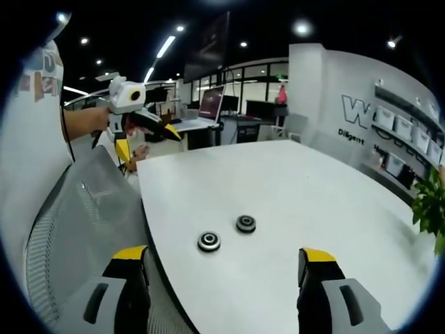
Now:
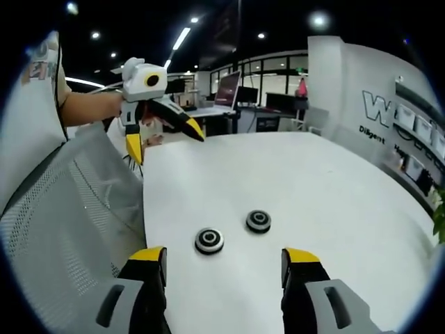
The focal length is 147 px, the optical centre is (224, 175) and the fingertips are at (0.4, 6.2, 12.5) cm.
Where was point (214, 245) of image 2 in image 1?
[213, 244]
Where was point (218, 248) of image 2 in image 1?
[217, 246]
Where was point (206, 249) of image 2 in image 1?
[207, 248]
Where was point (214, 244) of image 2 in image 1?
[213, 244]
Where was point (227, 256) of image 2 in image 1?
[224, 252]
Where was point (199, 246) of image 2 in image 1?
[202, 246]
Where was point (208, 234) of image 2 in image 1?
[208, 236]
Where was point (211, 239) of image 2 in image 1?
[211, 239]
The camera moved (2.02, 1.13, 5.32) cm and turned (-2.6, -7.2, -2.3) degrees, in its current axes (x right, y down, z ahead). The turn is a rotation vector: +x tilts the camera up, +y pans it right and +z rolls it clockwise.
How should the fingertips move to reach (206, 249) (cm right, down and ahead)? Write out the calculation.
Same point in image 1: (207, 248)
Lens distortion: small
Without the rotation = (207, 248) rotated by (2.6, 7.2, 2.3) degrees = (223, 239)
Shift in x = 223 - 206 = 17 px
Pixels from centre = 223 - 224 = -1 px
Depth = (focal length × move right - pixels from centre × move ahead) / shift = (147 × 2.02 - (-1) × 5.32) / 17 = (296.94 - (-5.32)) / 17 = 302.26 / 17 = 17.8 cm
Right of the camera ≈ -2.5 cm
Down from the camera ≈ 9.8 cm
From the fingertips = (right, down, depth) - fingertips = (-2.5, 9.8, 17.8) - (0.4, 6.2, 12.5) = (-2.9, 3.6, 5.3) cm
Between the fingers? no
